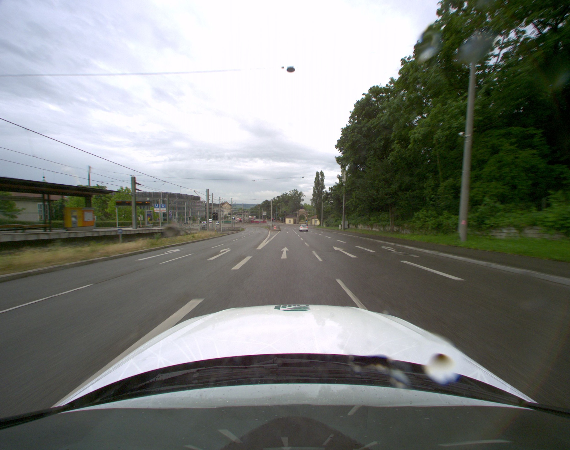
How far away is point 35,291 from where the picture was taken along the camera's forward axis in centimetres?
506

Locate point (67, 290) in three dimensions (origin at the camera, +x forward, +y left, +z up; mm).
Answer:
(5099, 5304, -1574)

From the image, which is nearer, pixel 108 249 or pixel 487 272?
pixel 487 272

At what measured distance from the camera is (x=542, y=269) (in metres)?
5.93

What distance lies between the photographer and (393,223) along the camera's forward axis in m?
23.3

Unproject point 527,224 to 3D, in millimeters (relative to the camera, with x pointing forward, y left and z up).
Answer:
(10753, -12021, -41)

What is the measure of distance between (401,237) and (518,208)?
24.6 feet

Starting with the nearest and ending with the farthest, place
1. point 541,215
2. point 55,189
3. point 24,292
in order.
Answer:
point 24,292
point 541,215
point 55,189

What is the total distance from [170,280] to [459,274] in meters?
8.11

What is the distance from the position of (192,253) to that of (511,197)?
69.1 ft

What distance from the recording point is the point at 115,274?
6.68m

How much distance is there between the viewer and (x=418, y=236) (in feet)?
54.1

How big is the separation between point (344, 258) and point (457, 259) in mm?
4283

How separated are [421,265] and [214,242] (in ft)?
51.2

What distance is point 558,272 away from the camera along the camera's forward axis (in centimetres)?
564

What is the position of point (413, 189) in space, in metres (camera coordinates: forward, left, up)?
(22.45, -13.10, 3.56)

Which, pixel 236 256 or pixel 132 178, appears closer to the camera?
pixel 236 256

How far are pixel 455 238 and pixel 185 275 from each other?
14.7m

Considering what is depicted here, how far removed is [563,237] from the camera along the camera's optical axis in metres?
9.20

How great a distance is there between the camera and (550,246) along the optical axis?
787 centimetres

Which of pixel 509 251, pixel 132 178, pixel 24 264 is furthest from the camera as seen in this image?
pixel 132 178

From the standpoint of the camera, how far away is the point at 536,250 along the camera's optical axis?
8254mm

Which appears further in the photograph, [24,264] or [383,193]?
[383,193]
